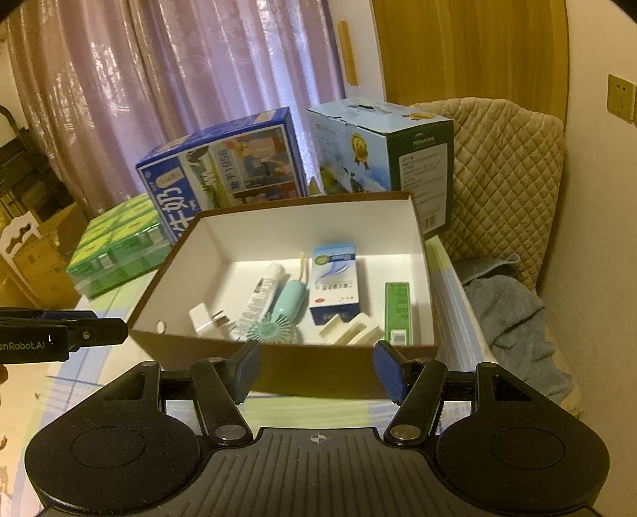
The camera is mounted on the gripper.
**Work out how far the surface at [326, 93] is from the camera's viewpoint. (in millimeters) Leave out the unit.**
1191

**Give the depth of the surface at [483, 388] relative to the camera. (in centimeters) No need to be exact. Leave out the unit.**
7

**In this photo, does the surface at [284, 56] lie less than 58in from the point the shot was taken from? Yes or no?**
Yes

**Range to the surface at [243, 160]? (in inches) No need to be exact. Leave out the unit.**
17

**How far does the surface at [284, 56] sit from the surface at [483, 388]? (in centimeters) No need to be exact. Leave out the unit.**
137

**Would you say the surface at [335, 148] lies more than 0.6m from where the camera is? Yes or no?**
No

